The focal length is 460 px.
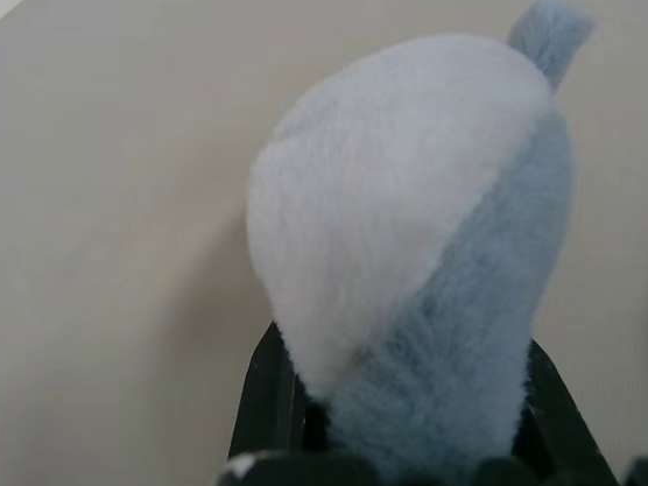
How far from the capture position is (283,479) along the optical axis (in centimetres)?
7.8

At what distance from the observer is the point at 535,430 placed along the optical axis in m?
0.076

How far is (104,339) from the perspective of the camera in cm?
13.5

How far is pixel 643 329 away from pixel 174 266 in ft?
0.391

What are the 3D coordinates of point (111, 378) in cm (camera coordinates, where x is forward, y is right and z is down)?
(13.0, -5.9, 3.7)

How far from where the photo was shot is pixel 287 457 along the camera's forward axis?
0.082 meters

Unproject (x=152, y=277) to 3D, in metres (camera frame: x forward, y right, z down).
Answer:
(0.135, -0.049, 0.010)

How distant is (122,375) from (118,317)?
17mm

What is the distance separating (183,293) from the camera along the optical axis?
12.6 cm

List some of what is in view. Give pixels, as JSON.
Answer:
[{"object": "blue-grey plush toy", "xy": [418, 268]}]

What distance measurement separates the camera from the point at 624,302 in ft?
0.335

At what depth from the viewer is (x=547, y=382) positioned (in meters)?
0.085

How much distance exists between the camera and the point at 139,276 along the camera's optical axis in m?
0.137
